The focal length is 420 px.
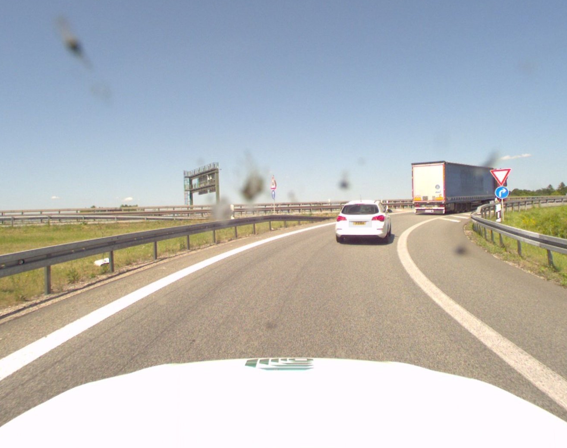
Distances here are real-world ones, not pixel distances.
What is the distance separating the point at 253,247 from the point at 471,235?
9.05 meters

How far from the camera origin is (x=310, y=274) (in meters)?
8.39

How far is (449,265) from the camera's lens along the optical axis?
9.32 meters

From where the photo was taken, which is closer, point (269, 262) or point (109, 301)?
point (109, 301)

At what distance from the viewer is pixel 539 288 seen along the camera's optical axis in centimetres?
720

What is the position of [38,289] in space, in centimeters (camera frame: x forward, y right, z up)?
(688, -404, -106)

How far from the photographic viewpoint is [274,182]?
32.0m

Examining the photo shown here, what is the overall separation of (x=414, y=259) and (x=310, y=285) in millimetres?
4249

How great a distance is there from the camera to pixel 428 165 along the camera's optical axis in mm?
30984

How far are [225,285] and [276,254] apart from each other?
4.02 meters

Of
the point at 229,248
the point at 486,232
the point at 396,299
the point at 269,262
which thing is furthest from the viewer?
the point at 486,232

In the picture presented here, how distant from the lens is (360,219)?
44.6 ft

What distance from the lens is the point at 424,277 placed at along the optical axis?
26.4 feet

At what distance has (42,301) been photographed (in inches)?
240

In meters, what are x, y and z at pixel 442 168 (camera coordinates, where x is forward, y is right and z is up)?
(30.81, 11.60, 4.04)

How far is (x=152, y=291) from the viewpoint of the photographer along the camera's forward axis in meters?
6.75

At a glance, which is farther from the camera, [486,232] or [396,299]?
[486,232]

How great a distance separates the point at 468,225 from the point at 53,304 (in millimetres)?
19660

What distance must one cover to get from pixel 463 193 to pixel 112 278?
32.2 meters

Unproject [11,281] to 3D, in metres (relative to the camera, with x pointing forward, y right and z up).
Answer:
(7.99, -5.24, -1.09)

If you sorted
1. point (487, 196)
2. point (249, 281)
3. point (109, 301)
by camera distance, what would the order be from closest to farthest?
point (109, 301), point (249, 281), point (487, 196)

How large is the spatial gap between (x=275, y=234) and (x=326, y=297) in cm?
1050

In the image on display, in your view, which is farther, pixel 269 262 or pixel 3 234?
pixel 3 234
